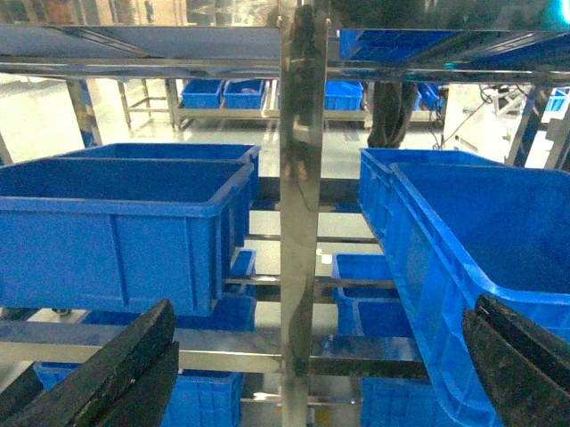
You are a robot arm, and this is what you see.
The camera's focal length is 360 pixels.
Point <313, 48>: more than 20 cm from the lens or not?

Yes.

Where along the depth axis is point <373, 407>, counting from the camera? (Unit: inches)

Around 28.8 in.

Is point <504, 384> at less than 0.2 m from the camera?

Yes.

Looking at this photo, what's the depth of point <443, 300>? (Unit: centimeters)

Around 37.8 cm.

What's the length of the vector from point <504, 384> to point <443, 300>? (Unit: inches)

Around 12.3 in.

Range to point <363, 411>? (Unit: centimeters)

Around 77.7 cm.

